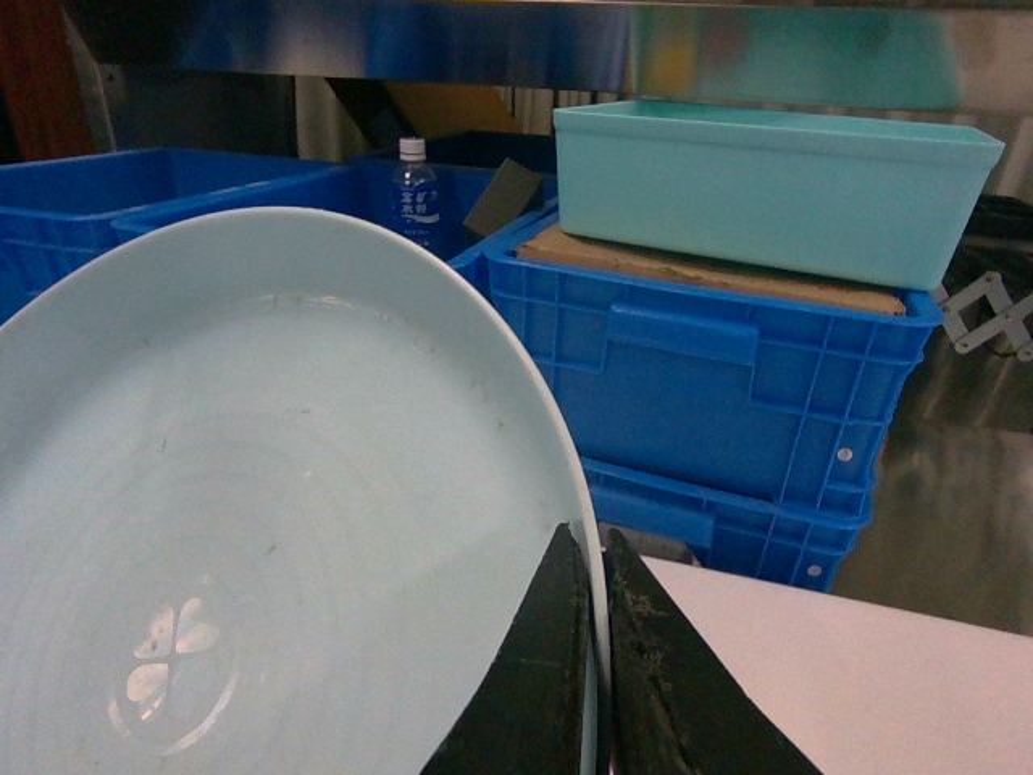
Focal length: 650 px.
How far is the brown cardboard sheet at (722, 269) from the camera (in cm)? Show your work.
Real size ≈ 28.1 cm
Edge pixels: (528, 240), (898, 297)
Size in pixels = √((898 - 528)² + (297 - 240)²) = 374 px
Distance from the camera = focal length × real size / size in pixels = 650 × 28.1 / 374 = 48.8 cm
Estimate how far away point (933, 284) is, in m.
0.459
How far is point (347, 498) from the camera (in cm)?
12.5
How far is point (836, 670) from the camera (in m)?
0.423
